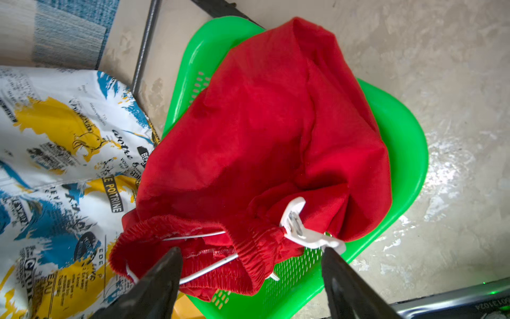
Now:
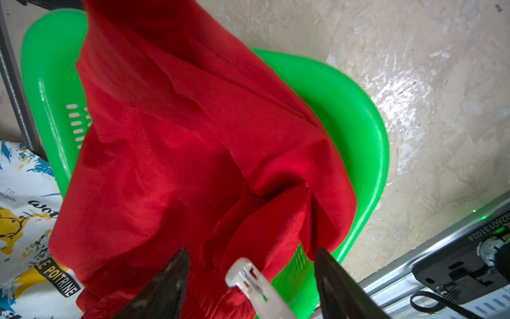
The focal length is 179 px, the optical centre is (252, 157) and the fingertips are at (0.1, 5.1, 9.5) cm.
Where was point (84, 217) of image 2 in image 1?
[173, 151]
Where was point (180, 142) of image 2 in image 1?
[259, 124]
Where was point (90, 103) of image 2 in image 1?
[216, 75]
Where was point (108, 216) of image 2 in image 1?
[187, 158]
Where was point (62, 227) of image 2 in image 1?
[158, 151]
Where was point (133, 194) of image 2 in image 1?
[210, 148]
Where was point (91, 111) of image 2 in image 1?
[212, 81]
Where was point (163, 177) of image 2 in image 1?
[238, 144]
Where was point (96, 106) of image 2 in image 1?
[219, 78]
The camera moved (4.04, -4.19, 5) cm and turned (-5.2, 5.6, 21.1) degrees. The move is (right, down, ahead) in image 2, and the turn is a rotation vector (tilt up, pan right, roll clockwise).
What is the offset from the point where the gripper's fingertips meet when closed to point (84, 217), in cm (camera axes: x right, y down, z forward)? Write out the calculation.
Same point in image 1: (173, 151)
Lens distortion: small
Without the rotation = (173, 151) rotated by (5.2, -5.6, -21.1) degrees = (152, 168)
Disparity in x = 152 − 84 = 68 px
Pixels from centre = 152 − 252 = -100 px
Depth = (focal length × move right − pixels from centre × move ahead) / disparity = (179 × 4.04 − (-100) × 5) / 68 = (723.16 − (-500)) / 68 = 1223.16 / 68 = 18.0 cm
Right of the camera ≈ -16.9 cm
Down from the camera ≈ 5.6 cm
From the fingertips = (right, down, depth) − fingertips = (-16.9, 5.6, 18.0) − (0.1, 5.1, 9.5) = (-17.0, 0.5, 8.5) cm
Between the fingers? no
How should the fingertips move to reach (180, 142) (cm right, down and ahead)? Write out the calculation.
Same point in image 1: (259, 124)
Lens distortion: small
Without the rotation = (259, 124) rotated by (5.2, -5.6, -21.1) degrees = (226, 110)
Disparity in x = 226 − 180 = 46 px
Pixels from centre = 226 − 252 = -26 px
Depth = (focal length × move right − pixels from centre × move ahead) / disparity = (179 × 4.04 − (-26) × 5) / 46 = (723.16 − (-130)) / 46 = 853.16 / 46 = 18.5 cm
Right of the camera = (x − centre x) × depth / focal length = (180 − 252) × 18.5 / 179 = -7.4 cm
Down from the camera = (y − centre y) × depth / focal length = (142 − 157) × 18.5 / 179 = -1.6 cm
From the fingertips = (right, down, depth) − fingertips = (-7.4, -1.6, 18.5) − (0.1, 5.1, 9.5) = (-7.5, -6.7, 9.0) cm
Between the fingers? no
